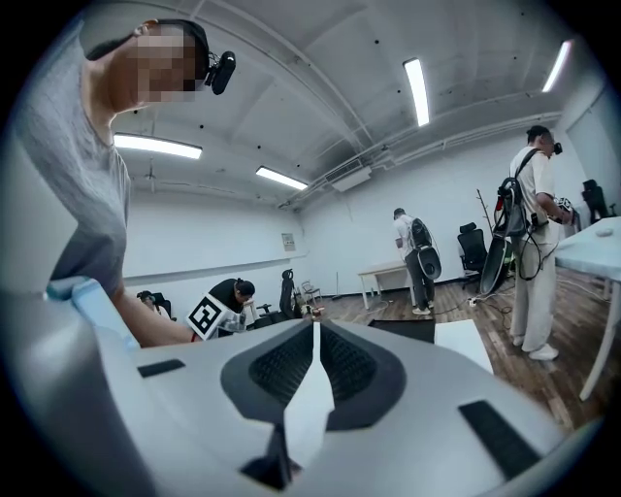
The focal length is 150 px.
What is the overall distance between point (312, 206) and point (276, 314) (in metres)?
3.602

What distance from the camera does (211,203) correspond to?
9.393 feet

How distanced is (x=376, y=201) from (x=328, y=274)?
8.179 ft

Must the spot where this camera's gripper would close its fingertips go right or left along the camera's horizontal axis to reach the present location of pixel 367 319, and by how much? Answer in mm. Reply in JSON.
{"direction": "right", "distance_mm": 888}

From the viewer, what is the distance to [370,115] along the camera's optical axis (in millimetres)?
2143

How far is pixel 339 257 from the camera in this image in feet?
13.698

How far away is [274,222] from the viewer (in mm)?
4160

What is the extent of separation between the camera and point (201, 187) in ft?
8.319

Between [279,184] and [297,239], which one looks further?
[297,239]

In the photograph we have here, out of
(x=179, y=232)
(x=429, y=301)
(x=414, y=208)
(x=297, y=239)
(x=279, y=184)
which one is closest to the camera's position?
(x=429, y=301)

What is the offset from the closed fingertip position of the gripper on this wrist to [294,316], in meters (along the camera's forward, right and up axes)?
(1.788, -0.272, -0.919)

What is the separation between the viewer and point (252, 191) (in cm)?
329.1

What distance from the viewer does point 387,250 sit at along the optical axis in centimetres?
335.5

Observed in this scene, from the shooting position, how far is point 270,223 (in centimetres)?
405.8

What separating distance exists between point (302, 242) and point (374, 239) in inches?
91.60

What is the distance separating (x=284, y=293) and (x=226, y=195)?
2.782 metres

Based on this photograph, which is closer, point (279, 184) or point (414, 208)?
point (414, 208)

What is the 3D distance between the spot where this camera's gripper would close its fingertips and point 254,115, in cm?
279.7

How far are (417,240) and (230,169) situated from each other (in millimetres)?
3647

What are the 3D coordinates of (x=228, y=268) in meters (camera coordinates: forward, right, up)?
(2.911, -1.886, -0.476)

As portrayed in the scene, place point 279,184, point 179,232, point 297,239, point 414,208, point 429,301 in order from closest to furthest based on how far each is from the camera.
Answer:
1. point 429,301
2. point 179,232
3. point 414,208
4. point 279,184
5. point 297,239

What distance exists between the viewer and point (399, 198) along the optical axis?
3117mm

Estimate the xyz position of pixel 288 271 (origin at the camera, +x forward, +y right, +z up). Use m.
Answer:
(2.192, -0.397, -0.377)

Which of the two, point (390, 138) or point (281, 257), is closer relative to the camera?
point (390, 138)

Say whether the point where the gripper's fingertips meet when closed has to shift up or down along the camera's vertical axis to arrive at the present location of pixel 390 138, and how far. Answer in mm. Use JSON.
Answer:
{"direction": "up", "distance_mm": 1998}

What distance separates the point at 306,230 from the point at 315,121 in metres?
3.234

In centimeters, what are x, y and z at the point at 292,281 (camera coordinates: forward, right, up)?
(202.9, -31.4, -50.3)
